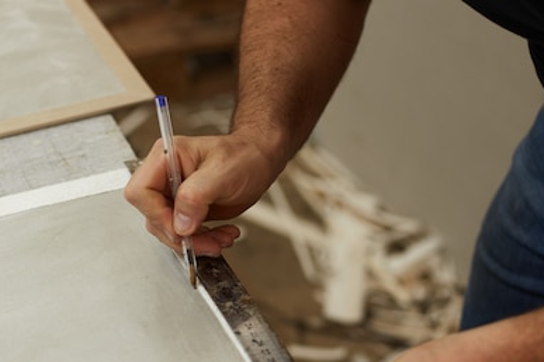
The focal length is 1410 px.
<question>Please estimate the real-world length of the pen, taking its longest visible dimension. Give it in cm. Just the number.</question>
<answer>13.5</answer>
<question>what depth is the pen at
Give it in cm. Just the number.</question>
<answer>100.8</answer>
